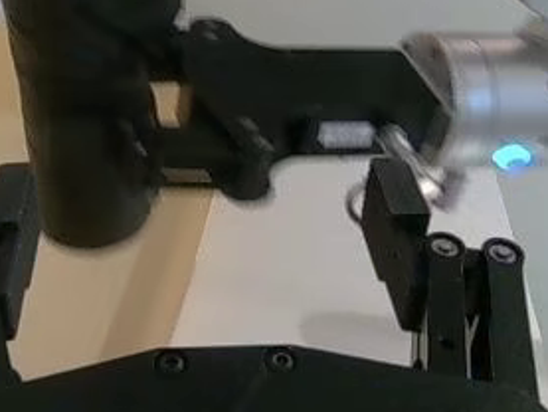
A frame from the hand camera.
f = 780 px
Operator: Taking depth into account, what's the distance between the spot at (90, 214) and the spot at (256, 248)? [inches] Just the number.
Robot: 12.3
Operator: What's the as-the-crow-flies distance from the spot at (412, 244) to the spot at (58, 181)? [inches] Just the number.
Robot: 6.0
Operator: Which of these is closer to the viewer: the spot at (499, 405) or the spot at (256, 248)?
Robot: spot at (499, 405)
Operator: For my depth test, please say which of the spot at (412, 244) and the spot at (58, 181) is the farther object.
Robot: spot at (58, 181)
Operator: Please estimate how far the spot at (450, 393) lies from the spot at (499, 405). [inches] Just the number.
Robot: 0.3
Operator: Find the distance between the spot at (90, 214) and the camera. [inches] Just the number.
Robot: 11.2
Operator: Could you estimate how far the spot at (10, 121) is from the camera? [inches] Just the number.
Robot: 24.0
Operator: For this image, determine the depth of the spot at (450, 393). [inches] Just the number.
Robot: 5.0
